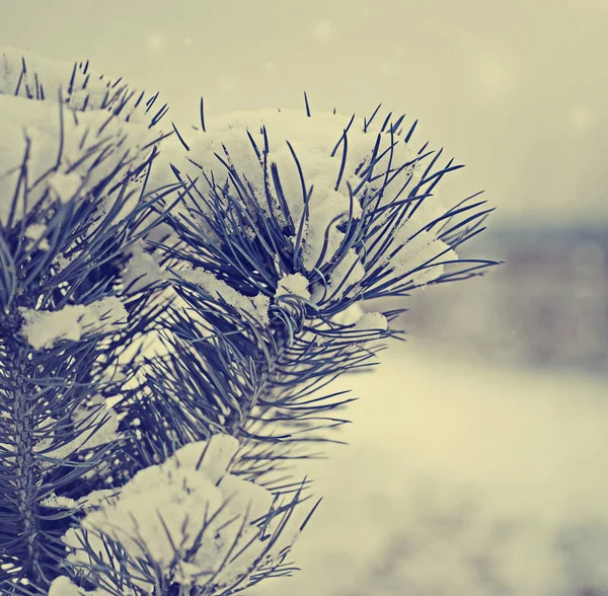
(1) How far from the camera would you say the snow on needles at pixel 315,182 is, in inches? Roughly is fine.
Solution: 14 in
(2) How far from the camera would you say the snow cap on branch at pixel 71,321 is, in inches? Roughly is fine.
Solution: 13 in
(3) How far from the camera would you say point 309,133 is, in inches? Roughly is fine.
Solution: 15 in
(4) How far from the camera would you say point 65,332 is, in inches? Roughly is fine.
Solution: 13 in
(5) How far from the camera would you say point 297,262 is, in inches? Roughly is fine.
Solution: 14 in
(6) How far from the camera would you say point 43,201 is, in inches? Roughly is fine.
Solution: 12 in
